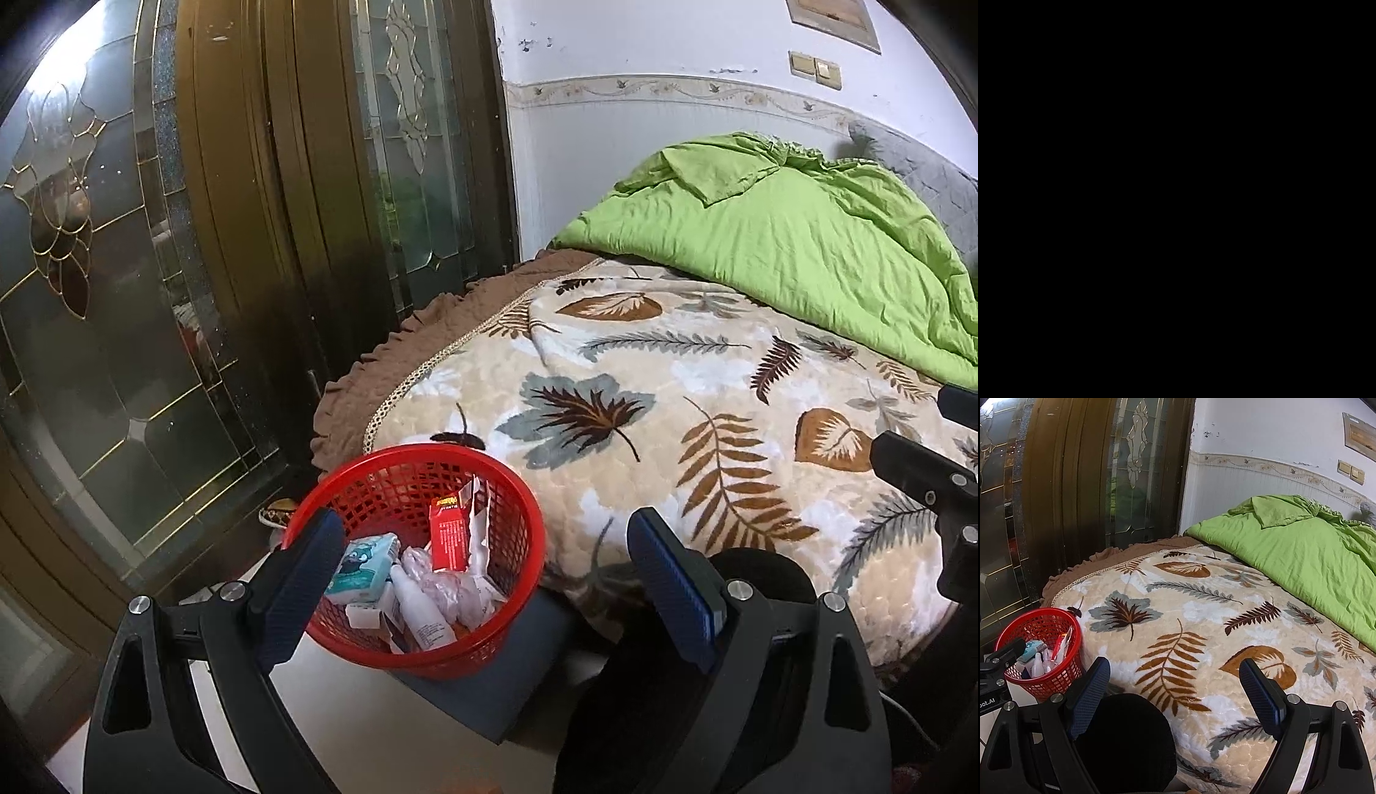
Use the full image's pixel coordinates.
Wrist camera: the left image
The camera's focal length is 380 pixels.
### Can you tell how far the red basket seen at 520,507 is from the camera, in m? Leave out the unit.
0.290

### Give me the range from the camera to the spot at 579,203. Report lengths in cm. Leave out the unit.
113.3

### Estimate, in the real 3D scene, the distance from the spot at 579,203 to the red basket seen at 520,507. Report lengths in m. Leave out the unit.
1.186

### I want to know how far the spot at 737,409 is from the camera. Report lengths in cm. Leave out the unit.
33.1

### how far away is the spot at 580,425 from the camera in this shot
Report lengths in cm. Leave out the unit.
34.7

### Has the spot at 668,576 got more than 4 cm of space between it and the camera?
yes

